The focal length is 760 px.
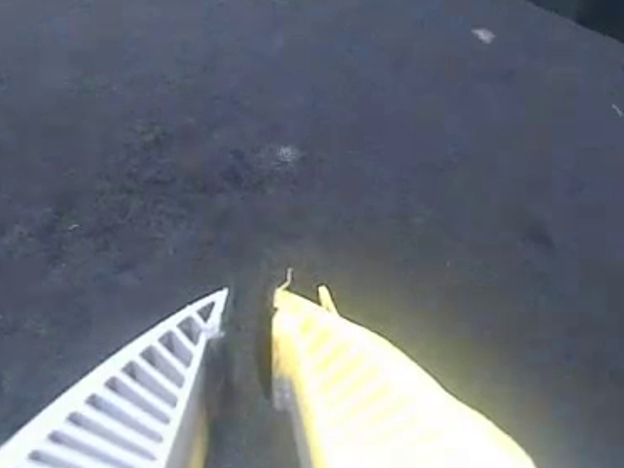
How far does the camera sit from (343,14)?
338mm

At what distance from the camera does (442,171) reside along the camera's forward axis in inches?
11.33

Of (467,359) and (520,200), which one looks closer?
(467,359)

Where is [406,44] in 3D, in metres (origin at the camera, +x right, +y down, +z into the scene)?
(0.042, -0.084, 0.334)

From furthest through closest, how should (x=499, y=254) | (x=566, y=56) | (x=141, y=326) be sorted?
(x=566, y=56) → (x=499, y=254) → (x=141, y=326)

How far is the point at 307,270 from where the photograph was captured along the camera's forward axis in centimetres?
24.5

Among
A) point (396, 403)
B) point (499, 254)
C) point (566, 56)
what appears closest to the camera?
point (396, 403)

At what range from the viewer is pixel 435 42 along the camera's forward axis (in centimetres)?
34.0

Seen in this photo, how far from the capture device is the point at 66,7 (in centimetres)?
29.8

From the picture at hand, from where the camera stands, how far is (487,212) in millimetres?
280

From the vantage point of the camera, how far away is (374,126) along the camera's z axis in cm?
29.5

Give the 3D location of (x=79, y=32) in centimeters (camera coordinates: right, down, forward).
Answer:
(-9.0, -7.8, 29.0)

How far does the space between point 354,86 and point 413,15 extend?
0.220ft

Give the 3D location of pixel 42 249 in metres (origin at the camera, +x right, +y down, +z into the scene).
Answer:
(-0.080, 0.004, 0.229)

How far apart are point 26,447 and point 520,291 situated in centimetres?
19.9

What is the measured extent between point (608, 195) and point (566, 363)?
86 mm

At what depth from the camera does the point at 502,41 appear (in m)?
0.354

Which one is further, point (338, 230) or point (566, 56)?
point (566, 56)

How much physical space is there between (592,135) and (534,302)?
4.07 inches

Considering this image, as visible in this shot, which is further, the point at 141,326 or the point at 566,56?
the point at 566,56

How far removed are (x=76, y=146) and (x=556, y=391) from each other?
0.566 ft

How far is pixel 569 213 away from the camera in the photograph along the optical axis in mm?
290

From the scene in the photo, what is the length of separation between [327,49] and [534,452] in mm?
178
